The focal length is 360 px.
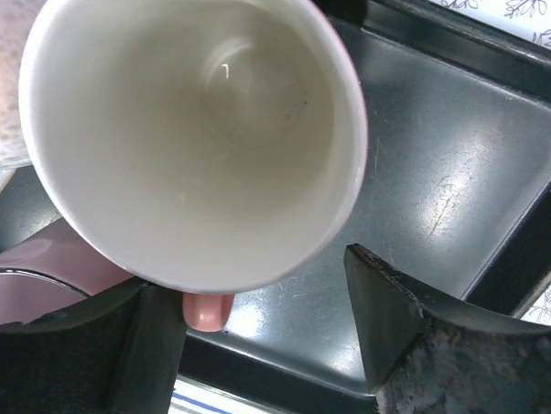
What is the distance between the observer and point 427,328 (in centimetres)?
7.1

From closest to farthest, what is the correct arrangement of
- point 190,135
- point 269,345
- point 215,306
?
point 215,306
point 190,135
point 269,345

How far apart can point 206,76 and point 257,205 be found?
0.068 metres

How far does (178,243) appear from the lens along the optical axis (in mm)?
106

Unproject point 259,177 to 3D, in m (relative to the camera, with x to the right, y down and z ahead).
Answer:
(-0.006, -0.012, 0.142)

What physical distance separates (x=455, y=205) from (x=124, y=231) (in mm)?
162

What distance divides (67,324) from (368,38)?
158mm

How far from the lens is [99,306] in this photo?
8.2 centimetres

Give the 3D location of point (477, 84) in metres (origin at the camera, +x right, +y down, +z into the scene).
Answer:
(0.092, -0.056, 0.163)

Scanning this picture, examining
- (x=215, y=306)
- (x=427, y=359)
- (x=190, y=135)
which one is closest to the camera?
(x=427, y=359)

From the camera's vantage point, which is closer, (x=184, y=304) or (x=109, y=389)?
(x=109, y=389)

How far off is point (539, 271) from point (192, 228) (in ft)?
0.557

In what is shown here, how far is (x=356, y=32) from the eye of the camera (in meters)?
0.160

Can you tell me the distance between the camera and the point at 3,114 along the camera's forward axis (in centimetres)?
10.5

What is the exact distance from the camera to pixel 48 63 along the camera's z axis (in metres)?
0.081

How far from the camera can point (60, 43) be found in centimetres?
8.0

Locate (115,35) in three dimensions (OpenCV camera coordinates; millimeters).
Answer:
(-42, -45, 93)

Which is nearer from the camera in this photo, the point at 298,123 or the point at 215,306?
the point at 215,306

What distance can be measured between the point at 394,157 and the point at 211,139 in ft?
0.300

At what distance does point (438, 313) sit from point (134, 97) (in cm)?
10.7

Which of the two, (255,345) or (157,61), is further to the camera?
(255,345)

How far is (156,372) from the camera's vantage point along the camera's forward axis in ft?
0.320

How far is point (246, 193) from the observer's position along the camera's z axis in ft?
0.430
